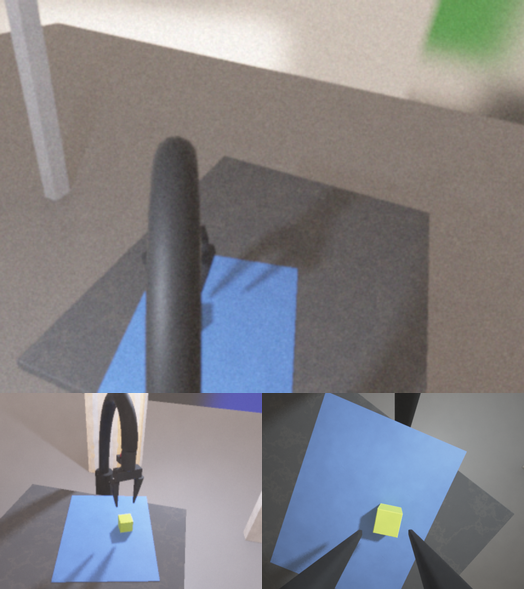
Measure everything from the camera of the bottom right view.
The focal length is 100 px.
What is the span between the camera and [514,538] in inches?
41.73

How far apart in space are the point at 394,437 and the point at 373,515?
0.612ft

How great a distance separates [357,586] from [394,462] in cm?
32.5

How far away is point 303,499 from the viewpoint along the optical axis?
0.25 meters

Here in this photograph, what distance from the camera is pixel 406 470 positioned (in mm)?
237

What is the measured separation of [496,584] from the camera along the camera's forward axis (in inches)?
43.81

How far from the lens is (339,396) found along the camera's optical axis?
0.740 ft

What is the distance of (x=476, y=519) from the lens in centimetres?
24.7

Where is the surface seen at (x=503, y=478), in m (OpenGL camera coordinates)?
(1.055, 0.120, -1.003)

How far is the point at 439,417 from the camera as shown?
958 mm

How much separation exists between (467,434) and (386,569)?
1233mm

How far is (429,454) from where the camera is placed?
0.763 feet

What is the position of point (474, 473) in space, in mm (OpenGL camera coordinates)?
(780, 169, -1003)

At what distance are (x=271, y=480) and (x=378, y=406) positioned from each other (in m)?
1.05

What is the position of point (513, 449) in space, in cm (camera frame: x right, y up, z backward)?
(111.8, 39.0, -97.5)

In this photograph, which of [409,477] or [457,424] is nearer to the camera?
[409,477]

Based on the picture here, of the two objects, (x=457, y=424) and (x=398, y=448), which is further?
(x=457, y=424)

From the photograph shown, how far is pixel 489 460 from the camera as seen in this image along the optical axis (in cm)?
98.8

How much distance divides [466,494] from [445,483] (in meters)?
0.06

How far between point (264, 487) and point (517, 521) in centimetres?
175.6
